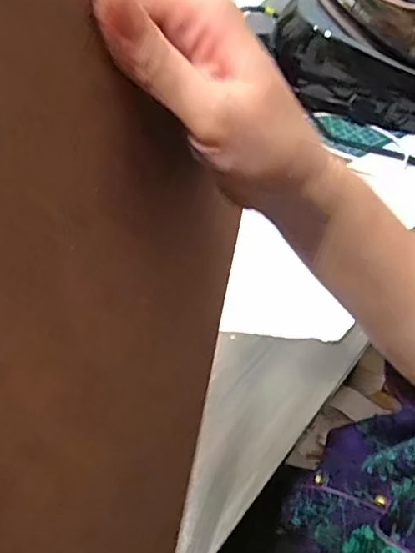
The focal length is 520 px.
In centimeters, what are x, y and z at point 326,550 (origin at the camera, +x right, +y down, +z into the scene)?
(9.8, 22.7, 38.2)

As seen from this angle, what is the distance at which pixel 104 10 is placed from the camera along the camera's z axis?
0.220 m

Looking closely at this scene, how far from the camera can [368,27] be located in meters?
0.702

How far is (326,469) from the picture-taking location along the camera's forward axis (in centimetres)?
42.8

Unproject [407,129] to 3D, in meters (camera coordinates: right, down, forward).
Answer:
(0.275, -0.185, 0.733)

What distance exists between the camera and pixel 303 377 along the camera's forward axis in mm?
478

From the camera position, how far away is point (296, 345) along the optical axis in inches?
19.87

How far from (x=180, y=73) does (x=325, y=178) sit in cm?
8.7

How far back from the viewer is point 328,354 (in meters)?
0.492

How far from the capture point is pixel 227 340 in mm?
510

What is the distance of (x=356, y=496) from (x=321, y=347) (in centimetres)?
15.9

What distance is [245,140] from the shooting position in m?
0.238

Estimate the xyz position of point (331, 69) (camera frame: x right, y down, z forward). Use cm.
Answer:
(17.5, -26.3, 76.5)

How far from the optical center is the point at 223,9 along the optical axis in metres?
0.242
